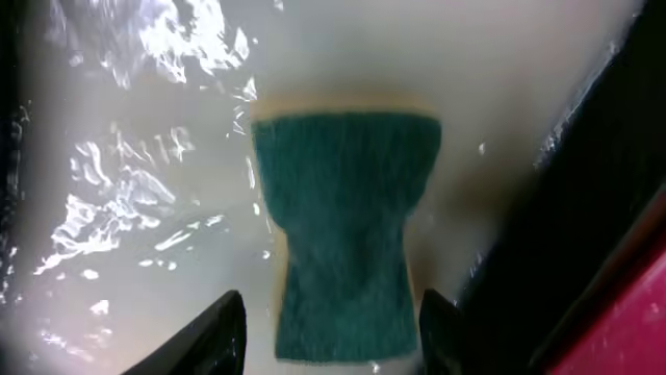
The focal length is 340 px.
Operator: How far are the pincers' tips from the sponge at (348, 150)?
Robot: About 4.5 centimetres.
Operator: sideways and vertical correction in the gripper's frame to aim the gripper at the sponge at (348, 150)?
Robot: Right by 0.5 centimetres, up by 3.9 centimetres.
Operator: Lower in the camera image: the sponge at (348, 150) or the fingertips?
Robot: The fingertips.
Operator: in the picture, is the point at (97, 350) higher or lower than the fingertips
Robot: Lower.
